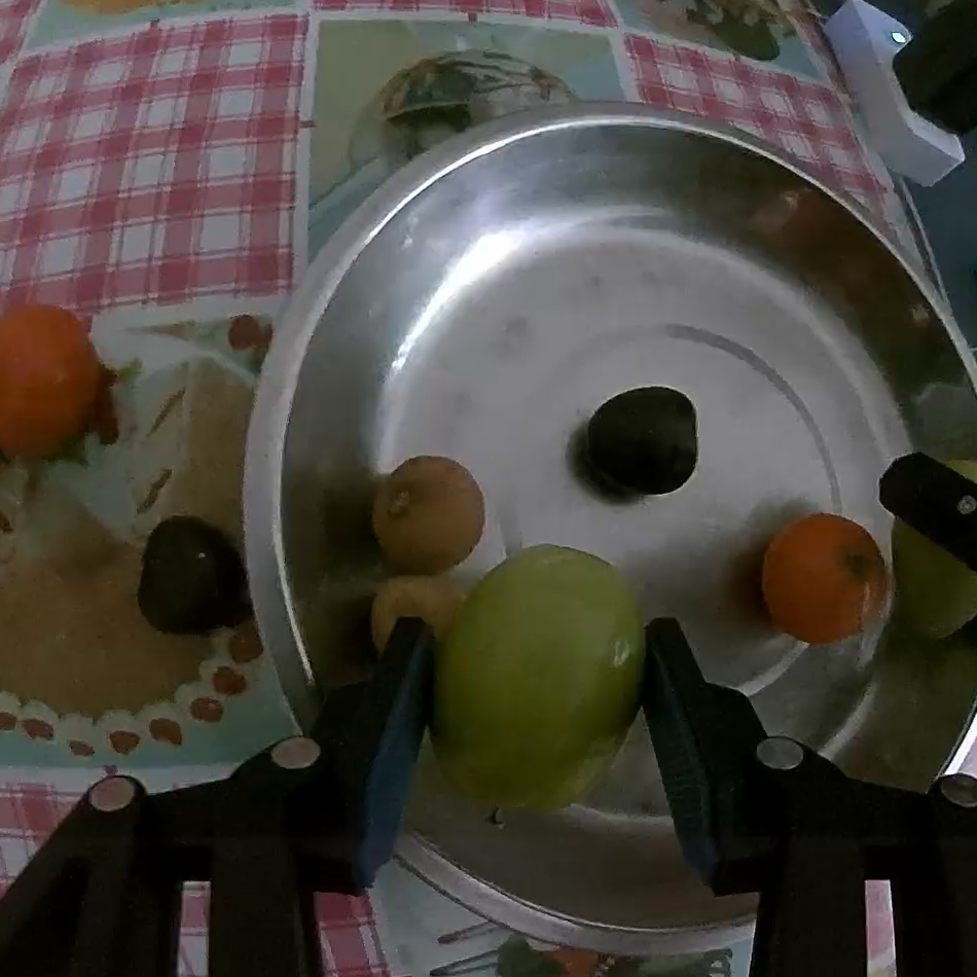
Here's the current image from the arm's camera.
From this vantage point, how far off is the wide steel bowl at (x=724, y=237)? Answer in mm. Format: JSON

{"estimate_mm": 194}

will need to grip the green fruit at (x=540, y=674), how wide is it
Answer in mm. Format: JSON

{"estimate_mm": 36}

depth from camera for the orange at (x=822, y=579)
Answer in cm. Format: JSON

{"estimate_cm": 15.2}

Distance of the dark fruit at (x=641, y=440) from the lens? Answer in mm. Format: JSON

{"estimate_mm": 155}

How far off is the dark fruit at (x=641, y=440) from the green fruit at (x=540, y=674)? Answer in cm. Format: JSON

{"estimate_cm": 7.3}

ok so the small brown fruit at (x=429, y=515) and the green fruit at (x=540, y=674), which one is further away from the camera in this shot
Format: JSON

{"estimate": "small brown fruit"}

